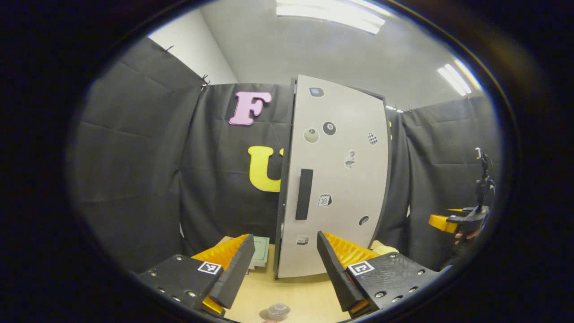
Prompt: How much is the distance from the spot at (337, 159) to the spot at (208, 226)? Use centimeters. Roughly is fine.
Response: 103 centimeters

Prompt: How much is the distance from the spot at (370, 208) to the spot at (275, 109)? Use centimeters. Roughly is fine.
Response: 103 centimeters

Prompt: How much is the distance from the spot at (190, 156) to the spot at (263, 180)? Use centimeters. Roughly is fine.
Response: 60 centimeters

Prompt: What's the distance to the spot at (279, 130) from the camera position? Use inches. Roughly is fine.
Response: 41 inches

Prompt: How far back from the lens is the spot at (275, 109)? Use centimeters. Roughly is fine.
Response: 109 centimeters

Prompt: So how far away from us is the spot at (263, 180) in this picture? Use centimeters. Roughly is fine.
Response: 94 centimeters

